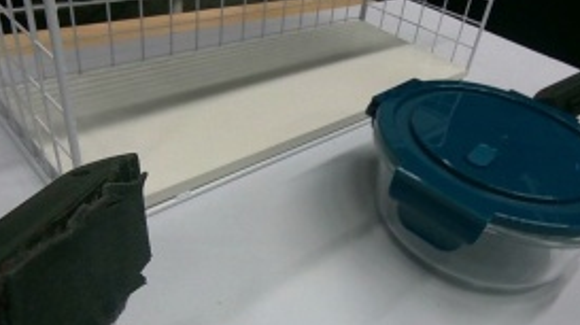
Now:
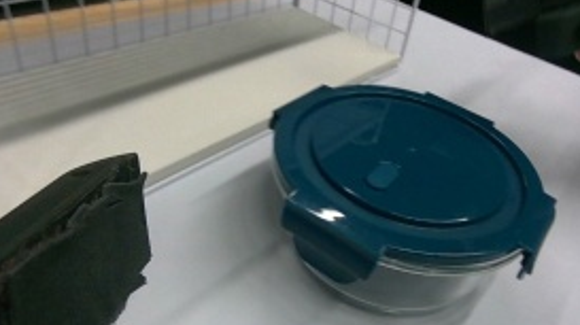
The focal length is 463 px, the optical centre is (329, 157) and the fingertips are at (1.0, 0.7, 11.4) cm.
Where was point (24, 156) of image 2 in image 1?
[117, 139]
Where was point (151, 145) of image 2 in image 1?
[236, 135]
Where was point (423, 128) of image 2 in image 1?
[513, 120]
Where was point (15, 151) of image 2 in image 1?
[110, 135]
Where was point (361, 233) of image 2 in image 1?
[469, 201]
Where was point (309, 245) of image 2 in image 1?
[415, 213]
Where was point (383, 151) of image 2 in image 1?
[479, 136]
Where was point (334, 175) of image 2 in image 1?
[436, 152]
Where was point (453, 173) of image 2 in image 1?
[545, 159]
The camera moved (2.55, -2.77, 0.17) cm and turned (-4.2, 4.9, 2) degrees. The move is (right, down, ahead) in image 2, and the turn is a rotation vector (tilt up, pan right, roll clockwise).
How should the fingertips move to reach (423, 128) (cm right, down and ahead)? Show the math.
Match in image 1: (513, 120)
Lens distortion: small
With the camera's turn undone = (513, 120) rotated by (4.2, -4.9, -2) degrees = (468, 82)
Disparity in y = 82 − 128 = -46 px
Pixels from centre = 82 − 157 = -75 px
Depth = (focal length × move down − pixels from centre × move ahead) ÷ disparity = (463 × (-2.77) − (-75) × 0.17) ÷ (-46) = (-1282.51 − (-12.75)) ÷ (-46) = -1269.76 ÷ (-46) = 27.6 cm
Right of the camera = (x − centre x) × depth ÷ focal length = (423 − 329) × 27.6 ÷ 463 = 5.6 cm
Down from the camera = (y − centre y) × depth ÷ focal length = (128 − 157) × 27.6 ÷ 463 = -1.7 cm
From the fingertips = (right, down, depth) − fingertips = (5.6, -1.7, 27.6) − (1.0, 0.7, 11.4) = (4.6, -2.4, 16.2) cm
Is that point where the fingertips would close? no
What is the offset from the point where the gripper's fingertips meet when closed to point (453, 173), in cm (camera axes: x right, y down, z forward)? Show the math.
Match in image 1: (545, 159)
Lens distortion: small
With the camera's turn undone = (545, 159) rotated by (4.2, -4.9, -2) degrees = (498, 119)
Disparity in y = 119 − 173 = -54 px
Pixels from centre = 119 − 157 = -38 px
Depth = (focal length × move down − pixels from centre × move ahead) ÷ disparity = (463 × (-2.77) − (-38) × 0.17) ÷ (-54) = (-1282.51 − (-6.46)) ÷ (-54) = -1276.05 ÷ (-54) = 23.6 cm
Right of the camera = (x − centre x) × depth ÷ focal length = (453 − 329) × 23.6 ÷ 463 = 6.3 cm
Down from the camera = (y − centre y) × depth ÷ focal length = (173 − 157) × 23.6 ÷ 463 = 0.8 cm
From the fingertips = (right, down, depth) − fingertips = (6.3, 0.8, 23.6) − (1.0, 0.7, 11.4) = (5.3, 0.1, 12.2) cm
Is that point where the fingertips would close? no
